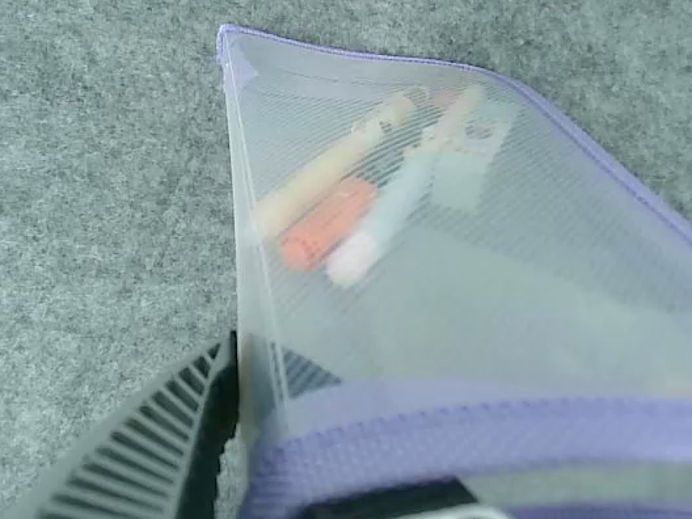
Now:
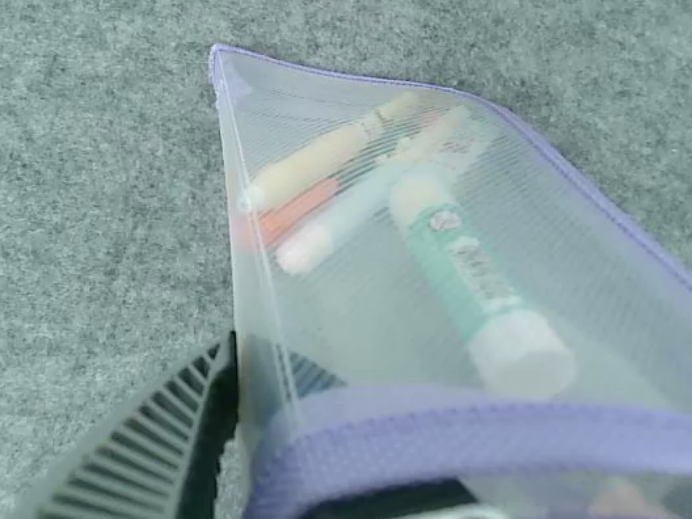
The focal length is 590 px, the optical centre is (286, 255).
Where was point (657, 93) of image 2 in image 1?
out of view
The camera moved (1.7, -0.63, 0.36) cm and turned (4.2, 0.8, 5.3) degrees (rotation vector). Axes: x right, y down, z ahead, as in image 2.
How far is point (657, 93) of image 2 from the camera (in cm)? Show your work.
In image 1: out of view, so can't triangulate
Estimated depth ≈ 28.6 cm
